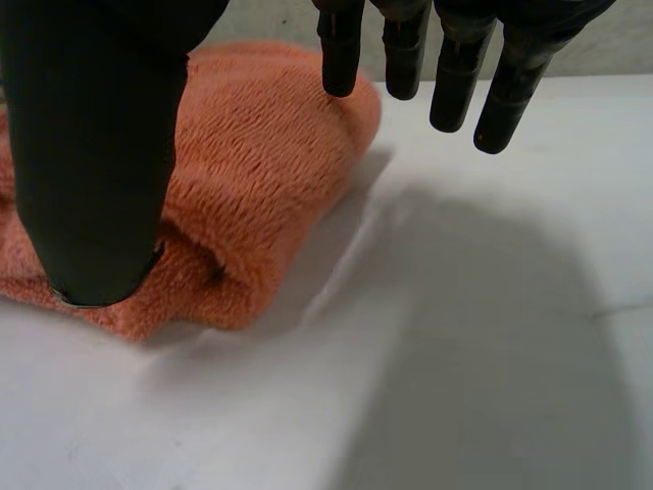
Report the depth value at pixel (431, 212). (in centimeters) 18.8 cm
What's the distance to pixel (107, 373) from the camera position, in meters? 0.117 m
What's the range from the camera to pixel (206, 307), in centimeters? 13.1 cm
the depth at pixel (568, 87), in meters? 0.446 m
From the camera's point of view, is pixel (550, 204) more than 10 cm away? Yes
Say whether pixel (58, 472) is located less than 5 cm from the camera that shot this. No
